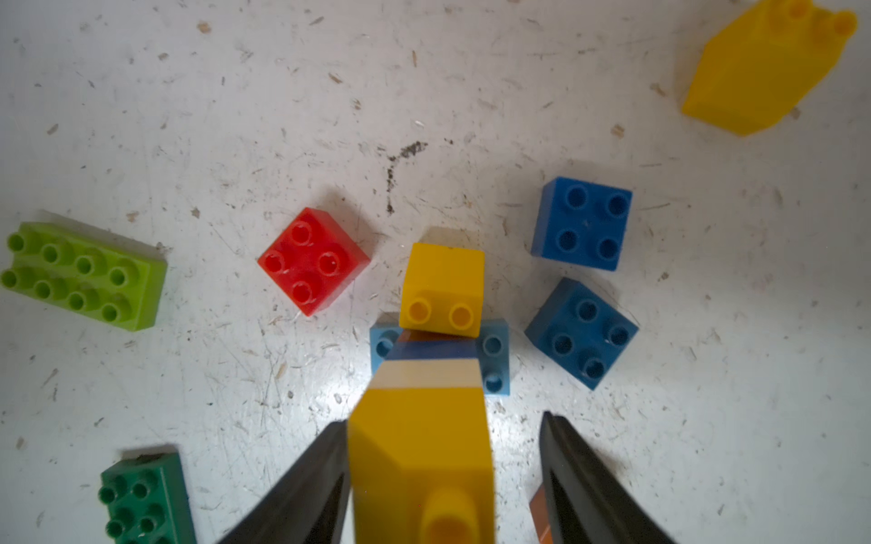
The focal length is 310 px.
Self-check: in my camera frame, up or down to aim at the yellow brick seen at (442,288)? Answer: up
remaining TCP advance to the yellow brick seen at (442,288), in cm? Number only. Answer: 4.4
